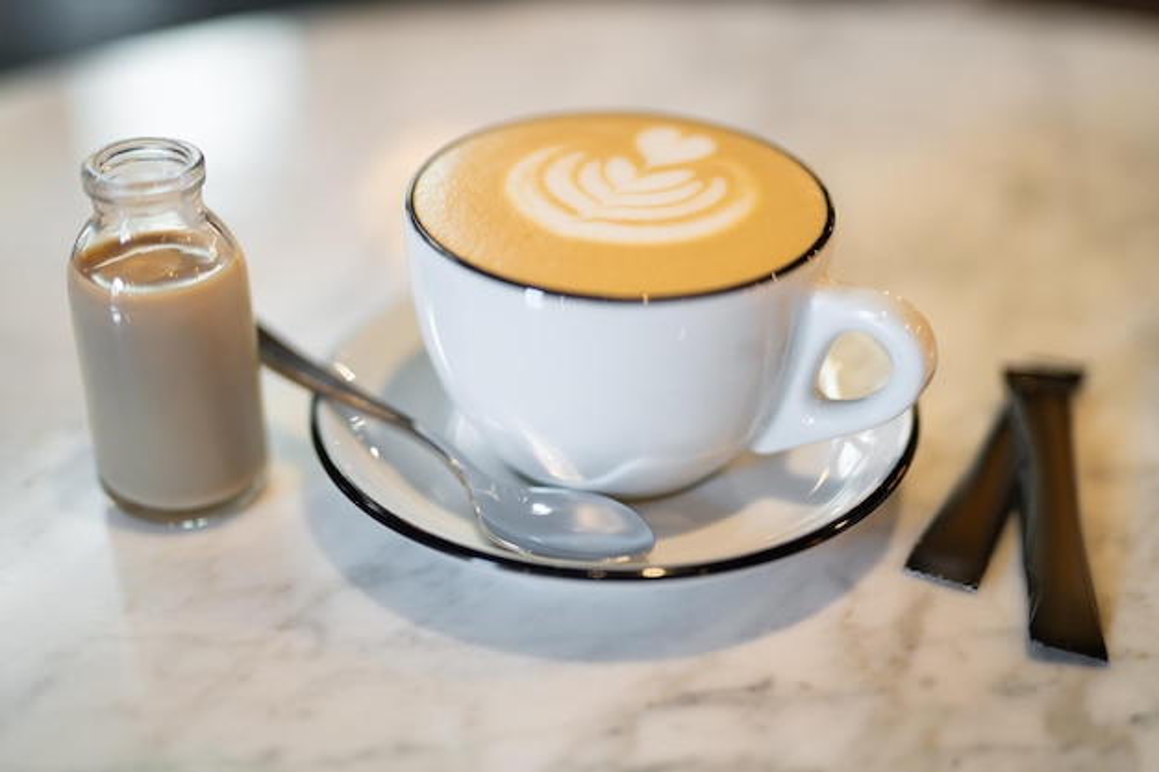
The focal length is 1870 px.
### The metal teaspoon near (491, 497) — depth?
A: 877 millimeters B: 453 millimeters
B

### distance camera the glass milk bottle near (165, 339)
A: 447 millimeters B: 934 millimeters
A

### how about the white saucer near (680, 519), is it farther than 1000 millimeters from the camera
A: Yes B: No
B

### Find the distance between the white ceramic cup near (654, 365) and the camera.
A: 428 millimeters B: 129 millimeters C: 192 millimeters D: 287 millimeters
A

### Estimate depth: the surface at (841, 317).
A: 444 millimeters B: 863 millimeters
A

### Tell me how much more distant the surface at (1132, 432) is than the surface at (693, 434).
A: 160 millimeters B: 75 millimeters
B

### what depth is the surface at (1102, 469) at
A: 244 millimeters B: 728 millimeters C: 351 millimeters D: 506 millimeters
D

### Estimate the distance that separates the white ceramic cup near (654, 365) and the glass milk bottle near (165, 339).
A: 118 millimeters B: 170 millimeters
A

